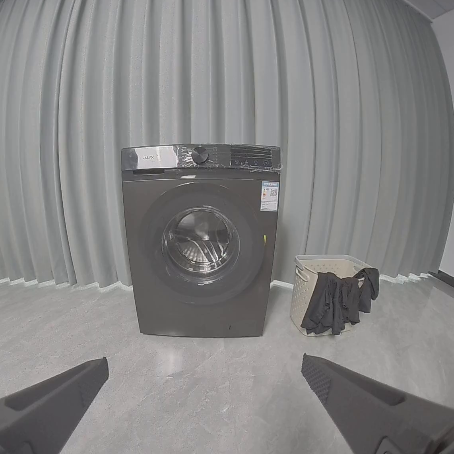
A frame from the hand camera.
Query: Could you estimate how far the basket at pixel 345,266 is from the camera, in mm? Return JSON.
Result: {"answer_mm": 1034}
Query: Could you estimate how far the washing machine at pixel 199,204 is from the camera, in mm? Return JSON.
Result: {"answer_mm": 738}
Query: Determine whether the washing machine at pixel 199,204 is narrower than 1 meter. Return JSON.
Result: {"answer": true}
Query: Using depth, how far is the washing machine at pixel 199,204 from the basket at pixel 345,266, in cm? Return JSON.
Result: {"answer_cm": 91.4}
